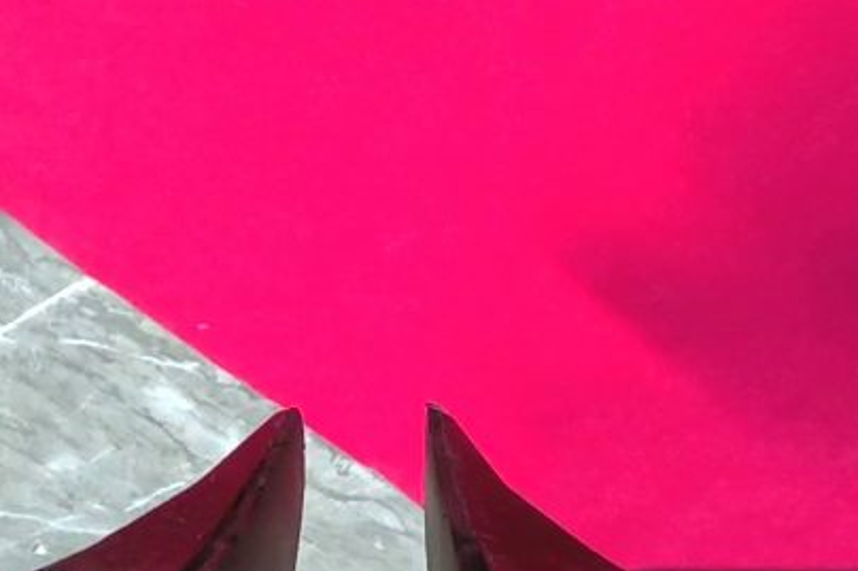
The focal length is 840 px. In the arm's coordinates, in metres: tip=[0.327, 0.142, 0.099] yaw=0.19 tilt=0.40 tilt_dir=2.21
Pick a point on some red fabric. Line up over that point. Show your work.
Red fabric: pixel (625, 141)
Going straight down, the gripper lands at: (432, 239)
Error right in the image ≈ 0.046 m
Error up in the image ≈ 0.029 m
Image right, in the arm's axes = (cos(yaw), sin(yaw)) = (cos(0.19), sin(0.19)) = (0.982, 0.189)
Image up, in the arm's axes = (-sin(yaw), cos(yaw)) = (-0.189, 0.982)
Move = error right · image right + error up · image up = 0.046 · (0.982, 0.189) + 0.029 · (-0.189, 0.982) = (0.040, 0.037) m
Target = tip + move = (0.327, 0.142) + (0.040, 0.037) = (0.367, 0.179) m
Distance to move = √(0.040² + 0.037²) = 0.054 m
Lined up already (within 0.02 m)? 0.054 ≥ 0.02, so no
